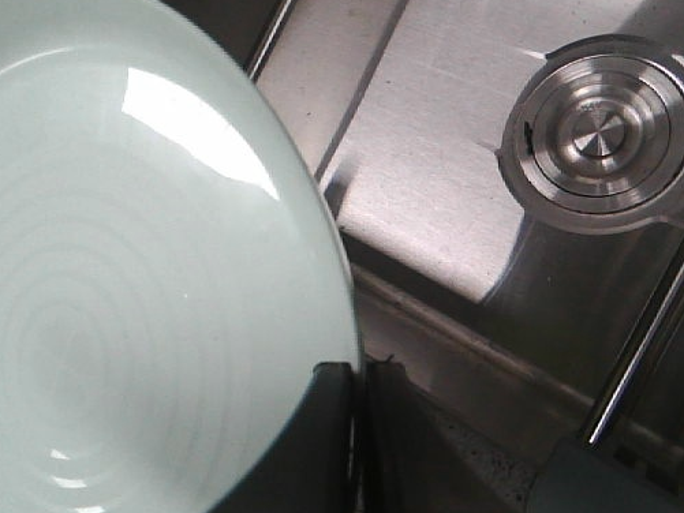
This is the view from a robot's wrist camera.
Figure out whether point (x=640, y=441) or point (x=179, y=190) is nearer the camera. Point (x=179, y=190) is the nearer one.
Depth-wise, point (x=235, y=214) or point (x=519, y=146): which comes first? point (x=235, y=214)
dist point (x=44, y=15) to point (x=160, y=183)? I get 4.4 centimetres.
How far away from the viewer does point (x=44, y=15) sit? That's 15.2 centimetres.
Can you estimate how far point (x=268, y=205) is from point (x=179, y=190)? That's roughly 2.5 centimetres.
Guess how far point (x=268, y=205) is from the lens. It's about 14.8 centimetres away.
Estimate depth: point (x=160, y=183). The camera is 16.1 centimetres from point (x=160, y=183).
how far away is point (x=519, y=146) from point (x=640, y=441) My estimate is 20.8 centimetres.
